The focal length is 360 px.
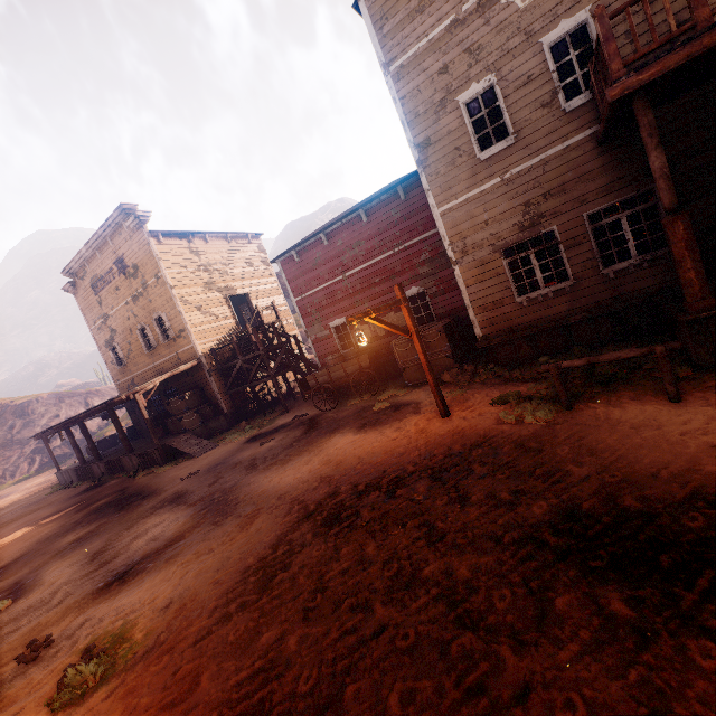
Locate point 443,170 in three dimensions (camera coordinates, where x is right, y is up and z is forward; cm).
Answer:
(236, 518, 989)

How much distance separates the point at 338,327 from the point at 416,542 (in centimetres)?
1577

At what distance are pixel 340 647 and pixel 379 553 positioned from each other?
1.30 metres

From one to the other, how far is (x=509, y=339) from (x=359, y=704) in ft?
30.4

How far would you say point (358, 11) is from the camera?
10148mm

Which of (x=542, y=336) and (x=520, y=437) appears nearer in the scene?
(x=520, y=437)

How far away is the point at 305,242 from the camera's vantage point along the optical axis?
15906mm

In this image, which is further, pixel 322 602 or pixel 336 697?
pixel 322 602

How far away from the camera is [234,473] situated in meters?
11.0

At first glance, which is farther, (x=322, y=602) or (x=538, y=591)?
(x=322, y=602)

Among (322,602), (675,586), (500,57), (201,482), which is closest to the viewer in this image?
(675,586)

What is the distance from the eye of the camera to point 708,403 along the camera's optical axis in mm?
5160

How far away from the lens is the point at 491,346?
1066cm

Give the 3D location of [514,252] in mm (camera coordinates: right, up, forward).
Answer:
(4254, 2882, 9758)

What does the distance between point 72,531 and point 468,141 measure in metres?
16.7

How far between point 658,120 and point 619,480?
26.1 feet

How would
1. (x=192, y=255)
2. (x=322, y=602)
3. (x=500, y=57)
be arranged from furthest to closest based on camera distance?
(x=192, y=255), (x=500, y=57), (x=322, y=602)

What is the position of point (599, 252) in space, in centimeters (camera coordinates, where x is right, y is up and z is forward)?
(588, 258, 873)

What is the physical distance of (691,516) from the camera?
3.47 meters

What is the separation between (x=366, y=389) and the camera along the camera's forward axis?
15.5 metres

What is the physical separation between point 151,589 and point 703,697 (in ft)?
23.2

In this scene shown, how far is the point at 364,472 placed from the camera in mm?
7383

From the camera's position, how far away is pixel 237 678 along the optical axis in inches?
143
